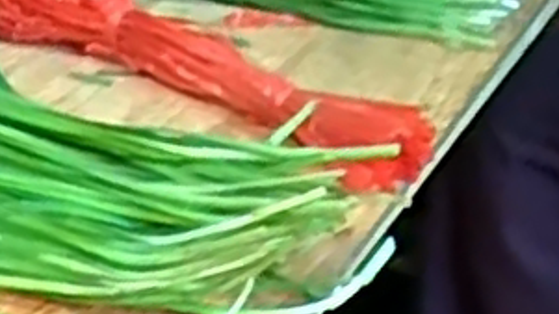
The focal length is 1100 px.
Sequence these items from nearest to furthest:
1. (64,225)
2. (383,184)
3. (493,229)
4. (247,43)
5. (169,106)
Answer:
1. (64,225)
2. (383,184)
3. (169,106)
4. (247,43)
5. (493,229)

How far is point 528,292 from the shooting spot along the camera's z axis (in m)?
1.145

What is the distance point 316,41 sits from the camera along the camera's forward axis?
0.769 m

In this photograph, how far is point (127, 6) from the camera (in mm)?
708

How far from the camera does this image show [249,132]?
646mm

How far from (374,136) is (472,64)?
0.581 ft

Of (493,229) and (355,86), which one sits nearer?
(355,86)

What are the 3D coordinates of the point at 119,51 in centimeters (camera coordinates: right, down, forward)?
(-10.2, -6.7, 69.7)

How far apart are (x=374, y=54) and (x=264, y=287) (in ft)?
0.929

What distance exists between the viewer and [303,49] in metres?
0.762

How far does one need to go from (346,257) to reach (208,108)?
151 mm

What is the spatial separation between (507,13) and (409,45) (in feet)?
0.268

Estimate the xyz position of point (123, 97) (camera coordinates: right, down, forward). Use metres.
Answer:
(-0.096, -0.037, 0.673)

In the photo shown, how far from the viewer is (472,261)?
1.133 meters

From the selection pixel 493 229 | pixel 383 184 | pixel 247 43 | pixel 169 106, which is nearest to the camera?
pixel 383 184

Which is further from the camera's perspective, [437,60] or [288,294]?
[437,60]

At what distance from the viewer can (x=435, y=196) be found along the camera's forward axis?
112.2 centimetres

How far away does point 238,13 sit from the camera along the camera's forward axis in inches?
30.89

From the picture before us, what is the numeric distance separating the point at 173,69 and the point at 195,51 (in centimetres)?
2.0

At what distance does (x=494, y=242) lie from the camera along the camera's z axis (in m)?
1.111

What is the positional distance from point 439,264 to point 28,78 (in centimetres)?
58.0

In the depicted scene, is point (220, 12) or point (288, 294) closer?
point (288, 294)

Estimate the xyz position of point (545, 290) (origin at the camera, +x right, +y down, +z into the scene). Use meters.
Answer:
(0.270, 0.137, 1.145)
